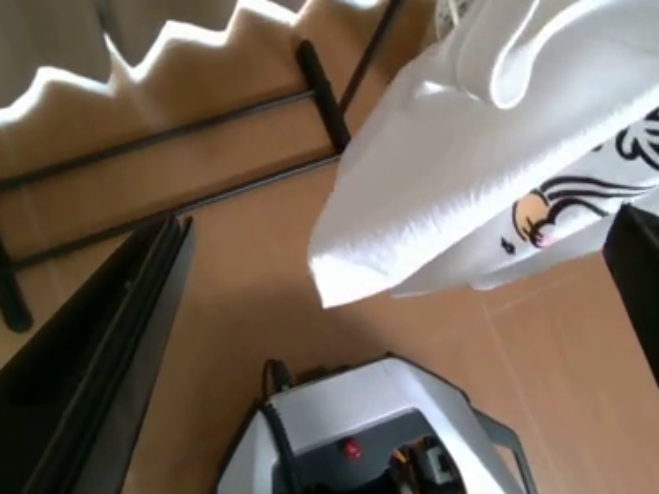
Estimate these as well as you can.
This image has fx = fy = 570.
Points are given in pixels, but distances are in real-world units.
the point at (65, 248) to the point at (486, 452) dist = 0.90 meters.
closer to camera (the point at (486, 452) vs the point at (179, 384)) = The point at (486, 452).
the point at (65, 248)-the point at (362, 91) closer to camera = The point at (65, 248).
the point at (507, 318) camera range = 1.31 meters.
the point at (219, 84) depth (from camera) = 1.31 meters.
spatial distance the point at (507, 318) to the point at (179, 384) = 0.74 meters.
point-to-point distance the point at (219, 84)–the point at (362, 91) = 0.33 meters.
